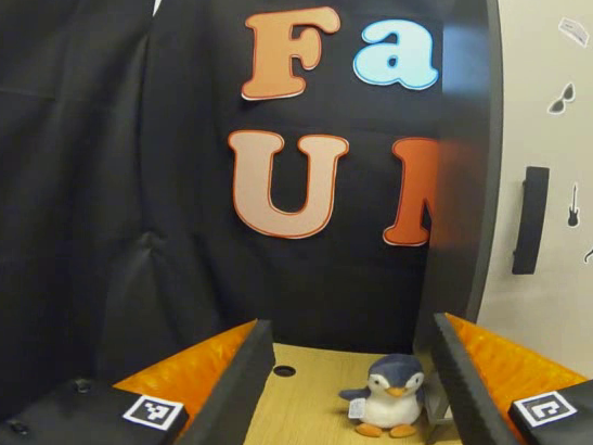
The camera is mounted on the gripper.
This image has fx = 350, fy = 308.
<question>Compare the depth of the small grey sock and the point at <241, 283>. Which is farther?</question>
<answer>No small grey sock in view, so I can't say.</answer>
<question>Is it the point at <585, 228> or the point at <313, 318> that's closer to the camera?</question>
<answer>Closer: the point at <585, 228></answer>
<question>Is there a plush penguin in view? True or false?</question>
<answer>true</answer>
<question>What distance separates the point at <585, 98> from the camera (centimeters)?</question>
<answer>Maybe 30.1 centimetres.</answer>
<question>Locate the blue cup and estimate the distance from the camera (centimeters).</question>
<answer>There isn't a blue cup in this view.</answer>
